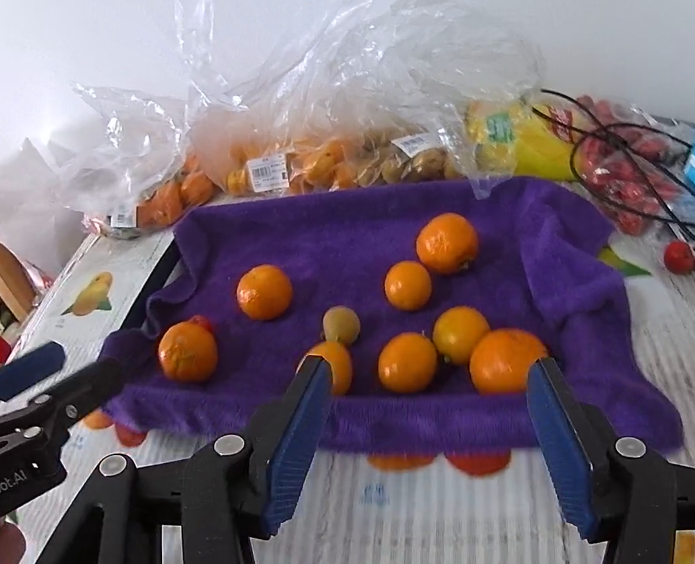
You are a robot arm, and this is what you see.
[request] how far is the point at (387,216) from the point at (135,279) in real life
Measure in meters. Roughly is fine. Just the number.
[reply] 0.27
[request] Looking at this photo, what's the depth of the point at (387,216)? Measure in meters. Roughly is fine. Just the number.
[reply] 0.35
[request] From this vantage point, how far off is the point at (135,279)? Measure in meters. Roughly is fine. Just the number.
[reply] 0.40
